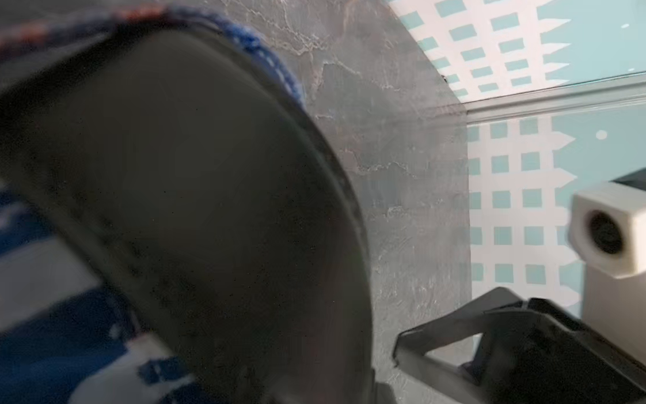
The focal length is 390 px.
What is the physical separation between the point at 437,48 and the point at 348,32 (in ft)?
0.878

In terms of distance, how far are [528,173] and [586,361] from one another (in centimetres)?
54.7

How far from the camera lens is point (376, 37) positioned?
34.7 centimetres

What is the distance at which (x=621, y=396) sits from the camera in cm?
16.6

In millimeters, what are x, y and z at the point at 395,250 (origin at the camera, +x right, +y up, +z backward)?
(67, -41, -353)

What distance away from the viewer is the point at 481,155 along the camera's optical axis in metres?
0.703

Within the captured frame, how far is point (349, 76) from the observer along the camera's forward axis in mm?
295

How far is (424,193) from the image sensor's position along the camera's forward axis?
0.442 meters

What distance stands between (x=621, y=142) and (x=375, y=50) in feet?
1.652

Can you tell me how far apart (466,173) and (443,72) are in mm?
161

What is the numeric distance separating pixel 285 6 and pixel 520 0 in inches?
12.69

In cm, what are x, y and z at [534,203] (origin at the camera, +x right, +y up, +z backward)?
(36.9, -0.2, -65.5)

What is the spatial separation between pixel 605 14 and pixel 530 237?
0.344m

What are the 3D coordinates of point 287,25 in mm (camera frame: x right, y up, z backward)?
(-21, 98, -229)

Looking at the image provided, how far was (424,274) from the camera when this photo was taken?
0.419m

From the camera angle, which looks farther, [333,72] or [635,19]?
[635,19]

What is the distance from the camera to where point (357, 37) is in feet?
1.022

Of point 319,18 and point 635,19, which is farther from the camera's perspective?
point 635,19

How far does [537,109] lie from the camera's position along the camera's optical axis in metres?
0.652

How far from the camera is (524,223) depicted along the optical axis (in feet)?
2.164
